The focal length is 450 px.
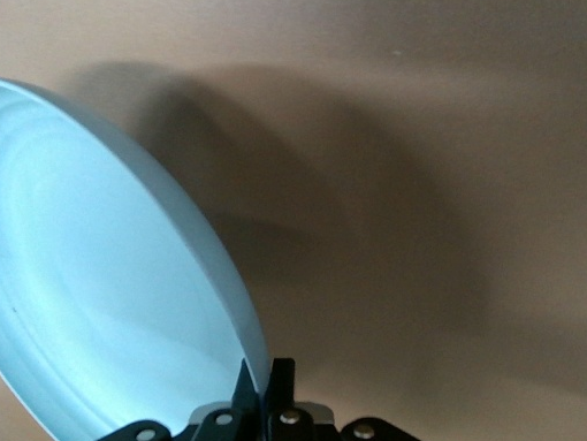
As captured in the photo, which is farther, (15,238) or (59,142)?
(15,238)

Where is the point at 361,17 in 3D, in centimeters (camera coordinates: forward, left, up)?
(13.9, -2.2, 6.4)

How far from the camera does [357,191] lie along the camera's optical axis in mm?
170

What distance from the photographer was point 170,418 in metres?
0.200

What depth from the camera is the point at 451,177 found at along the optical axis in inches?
5.81

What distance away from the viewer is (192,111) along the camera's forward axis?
0.639ft

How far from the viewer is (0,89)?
0.143 m

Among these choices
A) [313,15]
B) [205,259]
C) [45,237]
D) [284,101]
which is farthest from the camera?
[45,237]

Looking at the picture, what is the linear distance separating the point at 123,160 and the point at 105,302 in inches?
4.05

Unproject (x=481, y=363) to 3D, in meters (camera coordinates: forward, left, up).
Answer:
(0.174, -0.074, -0.056)

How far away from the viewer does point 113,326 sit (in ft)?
0.668

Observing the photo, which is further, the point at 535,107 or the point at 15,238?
the point at 15,238

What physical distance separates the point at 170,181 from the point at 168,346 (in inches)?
3.52

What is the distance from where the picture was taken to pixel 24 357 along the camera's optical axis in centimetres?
21.4

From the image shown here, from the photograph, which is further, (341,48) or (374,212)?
(374,212)

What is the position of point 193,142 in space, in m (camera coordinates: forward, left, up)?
(0.203, 0.045, 0.036)

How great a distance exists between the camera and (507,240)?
0.147 metres

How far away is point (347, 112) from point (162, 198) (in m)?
0.073

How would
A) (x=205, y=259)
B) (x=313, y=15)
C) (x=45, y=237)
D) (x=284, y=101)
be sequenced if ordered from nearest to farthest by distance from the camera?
(x=205, y=259) < (x=313, y=15) < (x=284, y=101) < (x=45, y=237)

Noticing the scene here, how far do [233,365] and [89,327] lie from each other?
3.29 inches

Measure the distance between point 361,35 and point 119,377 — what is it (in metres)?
0.183

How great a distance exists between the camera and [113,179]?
0.157 meters

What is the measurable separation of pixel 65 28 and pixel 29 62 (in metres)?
0.044
